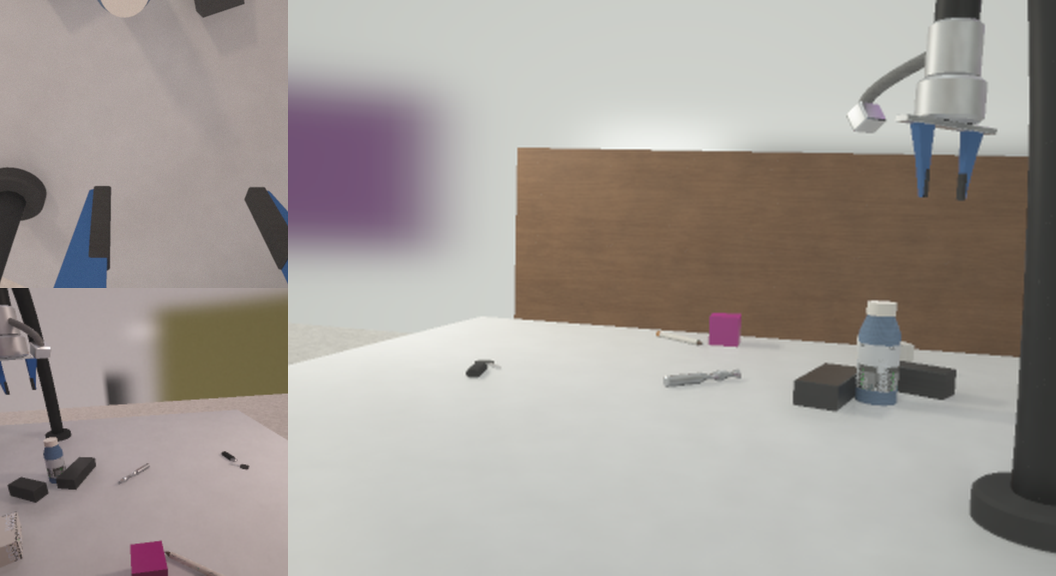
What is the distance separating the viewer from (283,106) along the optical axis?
0.346 meters

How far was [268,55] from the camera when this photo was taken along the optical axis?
0.305 metres

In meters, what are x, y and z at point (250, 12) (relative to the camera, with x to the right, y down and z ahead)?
(0.103, -0.128, 0.276)

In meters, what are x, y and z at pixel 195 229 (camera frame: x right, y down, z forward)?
(0.083, 0.138, 0.480)

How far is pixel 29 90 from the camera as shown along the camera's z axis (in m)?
0.307

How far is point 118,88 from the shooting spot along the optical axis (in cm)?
31.4

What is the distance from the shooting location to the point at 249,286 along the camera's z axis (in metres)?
0.601

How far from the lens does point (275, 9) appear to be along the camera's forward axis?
27.7 centimetres

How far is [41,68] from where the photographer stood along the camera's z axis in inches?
11.51

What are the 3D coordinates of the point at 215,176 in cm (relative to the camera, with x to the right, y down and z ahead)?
(9.9, 4.5, 40.9)

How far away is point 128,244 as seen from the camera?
0.495 m

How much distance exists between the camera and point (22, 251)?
48.9cm

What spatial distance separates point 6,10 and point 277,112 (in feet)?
1.042
